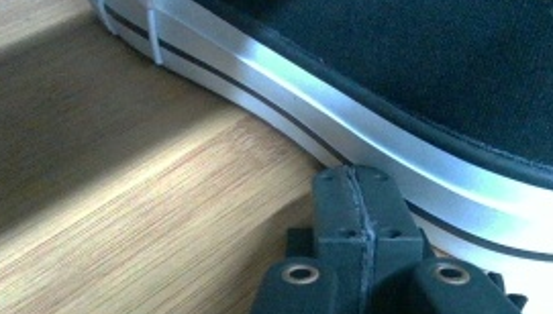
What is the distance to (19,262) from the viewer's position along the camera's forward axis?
11.9 centimetres

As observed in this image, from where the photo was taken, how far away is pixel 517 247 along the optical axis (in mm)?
93

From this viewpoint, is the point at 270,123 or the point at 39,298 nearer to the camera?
the point at 39,298

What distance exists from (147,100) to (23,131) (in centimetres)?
4.0

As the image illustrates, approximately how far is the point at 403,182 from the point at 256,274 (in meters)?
0.043

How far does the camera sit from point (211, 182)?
0.131m

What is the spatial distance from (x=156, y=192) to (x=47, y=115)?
5.3 cm

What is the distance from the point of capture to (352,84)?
0.118m

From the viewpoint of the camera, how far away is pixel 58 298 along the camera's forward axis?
0.111 m

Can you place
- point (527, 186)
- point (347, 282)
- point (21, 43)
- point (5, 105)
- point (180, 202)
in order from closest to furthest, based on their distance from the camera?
point (347, 282) → point (527, 186) → point (180, 202) → point (5, 105) → point (21, 43)

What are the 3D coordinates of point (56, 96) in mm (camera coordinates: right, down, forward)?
(-75, -20, 159)

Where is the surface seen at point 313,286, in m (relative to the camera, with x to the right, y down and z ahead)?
(0.006, 0.020, 0.067)

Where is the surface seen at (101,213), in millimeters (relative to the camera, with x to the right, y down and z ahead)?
(-49, 16, 127)

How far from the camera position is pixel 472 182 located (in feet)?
0.347

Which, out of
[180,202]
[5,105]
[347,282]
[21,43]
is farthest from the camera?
[21,43]

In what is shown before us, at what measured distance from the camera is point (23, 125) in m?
0.151

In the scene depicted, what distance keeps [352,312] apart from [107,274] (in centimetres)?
6.8

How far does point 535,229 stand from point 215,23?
0.329 feet

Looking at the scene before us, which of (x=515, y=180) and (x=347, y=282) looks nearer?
(x=347, y=282)

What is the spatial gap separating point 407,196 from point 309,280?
0.043 m

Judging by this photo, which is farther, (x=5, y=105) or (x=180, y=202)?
(x=5, y=105)

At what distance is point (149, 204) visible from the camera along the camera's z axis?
0.418 ft

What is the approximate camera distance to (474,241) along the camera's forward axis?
0.315ft
